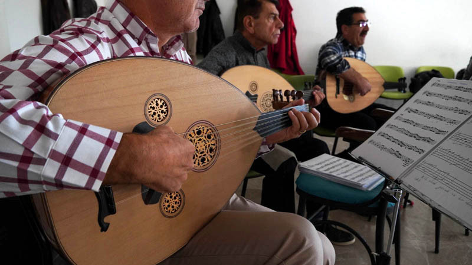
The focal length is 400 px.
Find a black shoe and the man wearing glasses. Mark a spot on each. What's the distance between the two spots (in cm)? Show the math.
Black shoe: at (338, 236), depth: about 193.2 cm
Man wearing glasses: at (341, 67), depth: about 243.0 cm
Difference across the image: about 92.1 cm
Depth difference = 243.0 - 193.2 = 49.8 cm
Total distance = sqrt(difference across the image^2 + depth difference^2) = sqrt(92.1^2 + 49.8^2) = 104.7 cm
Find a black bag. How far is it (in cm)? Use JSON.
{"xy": [423, 79], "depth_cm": 372.2}
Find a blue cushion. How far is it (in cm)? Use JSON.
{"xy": [336, 190], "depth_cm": 143.1}
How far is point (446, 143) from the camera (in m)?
1.051
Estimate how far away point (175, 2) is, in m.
1.128
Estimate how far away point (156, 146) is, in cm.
91.5
